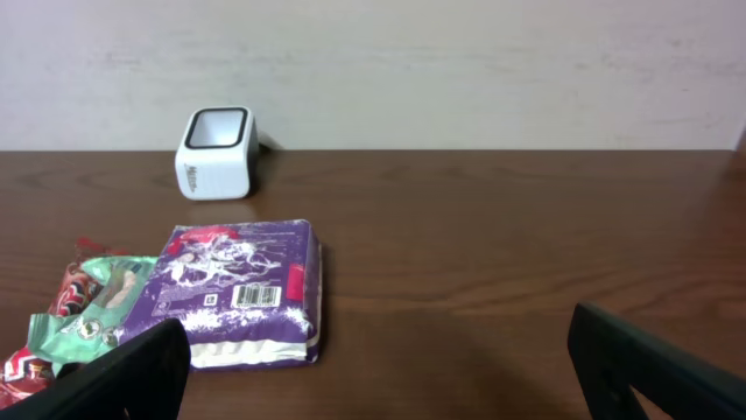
[request] If this photo were rotated 90 degrees clockwise, would the red snack packet near (27, 377) be below or above the barcode near (252, 296)?
[reply] Above.
[request] If this photo were printed as a transparency, would the barcode near (252, 296) appear on the left or right when viewed face-down?
[reply] Right.
[request] To set a cup down as far from the red snack packet near (27, 377) as possible, which side of the image should it go on, right or left?
[reply] Right.
